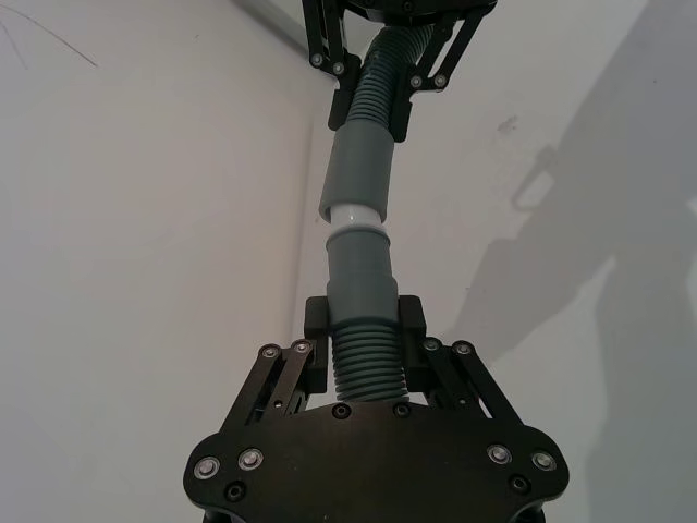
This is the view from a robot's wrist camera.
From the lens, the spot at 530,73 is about 42.3 cm away.
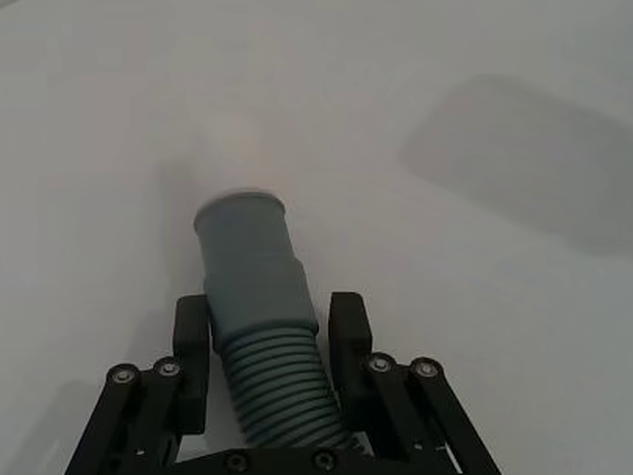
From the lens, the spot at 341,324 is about 15.8 cm away.
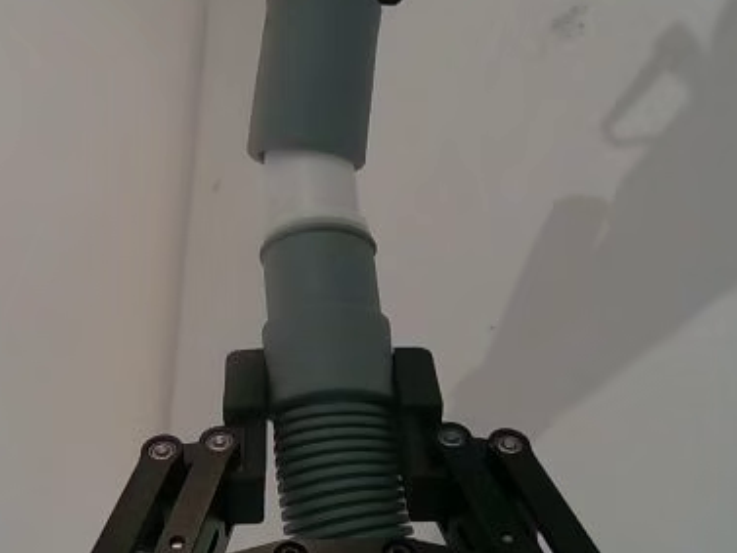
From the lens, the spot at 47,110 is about 54.7 cm away.
